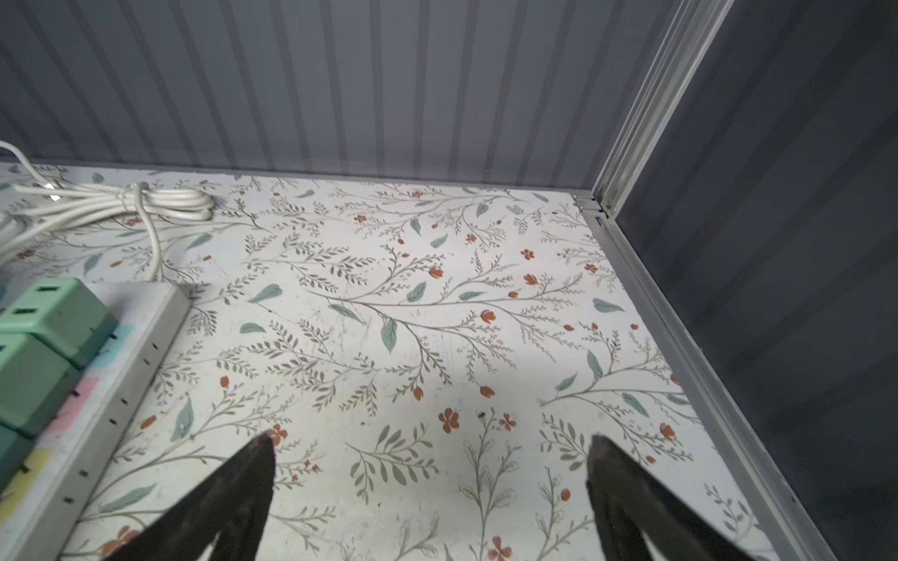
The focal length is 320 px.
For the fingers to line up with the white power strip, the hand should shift 0.214 metres to the left.
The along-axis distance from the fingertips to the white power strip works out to 0.078 metres.
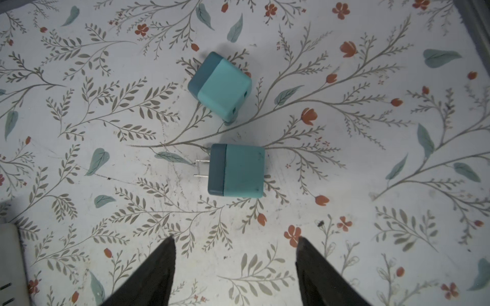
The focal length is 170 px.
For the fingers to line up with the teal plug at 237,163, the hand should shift 0.003 metres to the right.
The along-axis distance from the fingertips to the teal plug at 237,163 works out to 0.059 metres.
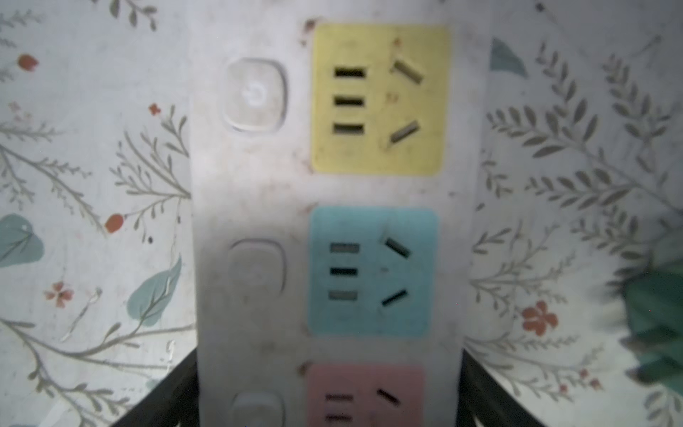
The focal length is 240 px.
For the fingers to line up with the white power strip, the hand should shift 0.004 metres to the left.
